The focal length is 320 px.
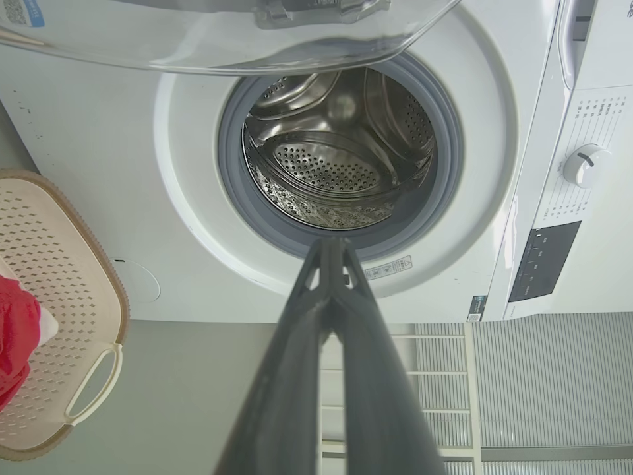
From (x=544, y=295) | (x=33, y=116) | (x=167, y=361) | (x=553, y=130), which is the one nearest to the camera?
(x=553, y=130)

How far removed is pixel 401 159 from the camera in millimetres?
795

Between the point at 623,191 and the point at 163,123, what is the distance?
0.67 meters

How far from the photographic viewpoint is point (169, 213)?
20.57 inches

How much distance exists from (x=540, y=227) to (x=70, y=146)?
70.4cm

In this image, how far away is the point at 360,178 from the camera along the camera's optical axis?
868mm

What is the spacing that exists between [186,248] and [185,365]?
0.54m

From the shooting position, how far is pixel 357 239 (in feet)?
1.80

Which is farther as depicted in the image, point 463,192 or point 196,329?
point 196,329

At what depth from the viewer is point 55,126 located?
0.46 m

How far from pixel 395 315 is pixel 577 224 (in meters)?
0.33

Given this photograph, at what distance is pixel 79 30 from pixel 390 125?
0.59 m

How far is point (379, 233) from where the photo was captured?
53.9cm

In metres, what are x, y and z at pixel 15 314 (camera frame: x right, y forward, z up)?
(-0.373, 0.414, -0.095)

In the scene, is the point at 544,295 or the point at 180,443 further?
the point at 180,443

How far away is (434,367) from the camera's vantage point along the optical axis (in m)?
1.82

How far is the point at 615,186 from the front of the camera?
439 millimetres

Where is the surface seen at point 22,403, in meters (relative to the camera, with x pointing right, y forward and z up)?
(-0.387, 0.437, -0.219)

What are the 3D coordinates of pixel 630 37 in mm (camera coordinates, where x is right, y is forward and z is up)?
(354, 322, 226)

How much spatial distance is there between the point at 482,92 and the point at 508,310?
0.39 meters

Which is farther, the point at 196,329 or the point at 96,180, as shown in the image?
the point at 196,329

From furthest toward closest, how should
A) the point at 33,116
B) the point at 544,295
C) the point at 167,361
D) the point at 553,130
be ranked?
the point at 167,361 > the point at 544,295 > the point at 33,116 > the point at 553,130

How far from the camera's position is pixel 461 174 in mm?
446
